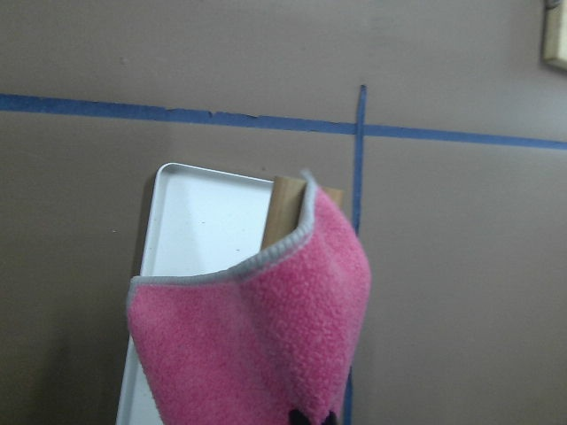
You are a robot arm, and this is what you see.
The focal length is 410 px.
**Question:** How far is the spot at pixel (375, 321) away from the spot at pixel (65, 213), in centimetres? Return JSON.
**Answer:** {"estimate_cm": 28.2}

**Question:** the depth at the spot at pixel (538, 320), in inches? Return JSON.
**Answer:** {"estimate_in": 20.4}

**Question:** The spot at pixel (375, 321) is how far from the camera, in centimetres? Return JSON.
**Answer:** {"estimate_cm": 39.5}

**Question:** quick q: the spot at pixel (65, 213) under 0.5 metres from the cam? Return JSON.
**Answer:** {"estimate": true}

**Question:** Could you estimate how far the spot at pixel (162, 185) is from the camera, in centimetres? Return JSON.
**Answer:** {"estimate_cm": 29.0}

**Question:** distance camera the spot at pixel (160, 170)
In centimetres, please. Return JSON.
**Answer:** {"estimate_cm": 28.6}

